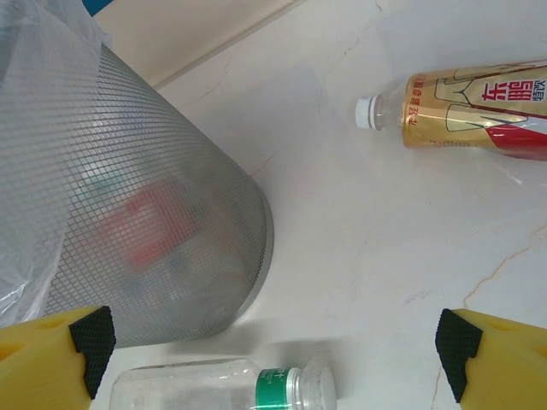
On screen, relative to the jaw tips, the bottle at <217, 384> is lower.
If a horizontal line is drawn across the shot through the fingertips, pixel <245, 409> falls below it.
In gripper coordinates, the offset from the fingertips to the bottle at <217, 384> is 4.9 centimetres to the left, 19.6 centimetres down and 11.8 centimetres forward.
